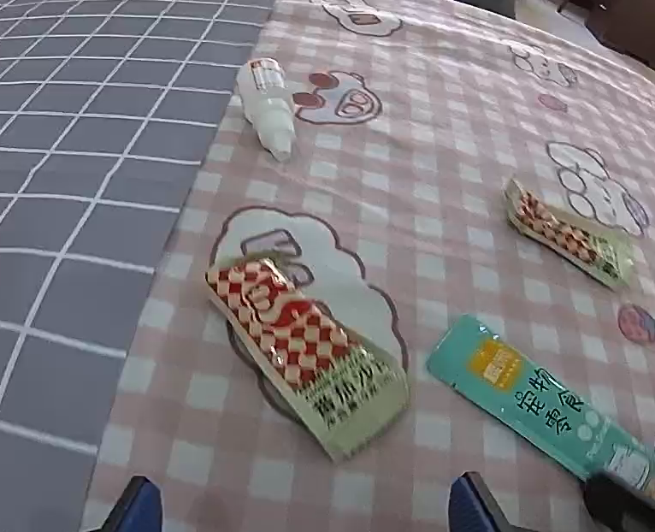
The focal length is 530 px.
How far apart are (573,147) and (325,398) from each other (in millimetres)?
253

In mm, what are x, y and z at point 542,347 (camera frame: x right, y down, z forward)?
(85, 30, 193)

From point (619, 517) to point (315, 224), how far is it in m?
0.16

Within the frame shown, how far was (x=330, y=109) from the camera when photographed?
28.0cm

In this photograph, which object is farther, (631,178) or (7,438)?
(631,178)

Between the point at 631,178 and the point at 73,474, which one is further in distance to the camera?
the point at 631,178

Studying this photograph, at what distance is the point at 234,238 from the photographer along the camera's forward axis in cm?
20.3

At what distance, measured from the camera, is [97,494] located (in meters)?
0.13

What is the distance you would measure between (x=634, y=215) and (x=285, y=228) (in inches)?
8.27

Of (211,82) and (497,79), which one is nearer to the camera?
(211,82)

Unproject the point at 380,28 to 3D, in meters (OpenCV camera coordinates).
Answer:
(0.041, -0.183, 0.375)

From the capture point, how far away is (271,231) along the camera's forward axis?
0.21 m

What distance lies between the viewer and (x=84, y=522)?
122 millimetres

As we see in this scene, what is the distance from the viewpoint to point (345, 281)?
0.20m

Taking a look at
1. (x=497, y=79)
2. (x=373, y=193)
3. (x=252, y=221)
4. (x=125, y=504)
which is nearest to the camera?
(x=125, y=504)

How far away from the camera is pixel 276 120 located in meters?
0.24

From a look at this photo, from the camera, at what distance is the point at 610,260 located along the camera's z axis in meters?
0.23

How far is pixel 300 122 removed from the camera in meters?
0.27

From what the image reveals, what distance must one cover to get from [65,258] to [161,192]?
0.167 feet

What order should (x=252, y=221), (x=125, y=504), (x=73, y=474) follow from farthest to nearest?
1. (x=252, y=221)
2. (x=73, y=474)
3. (x=125, y=504)

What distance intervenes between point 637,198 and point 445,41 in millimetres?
187

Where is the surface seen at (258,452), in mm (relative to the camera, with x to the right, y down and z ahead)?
(-20, 54, 147)

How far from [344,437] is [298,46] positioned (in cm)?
26.6
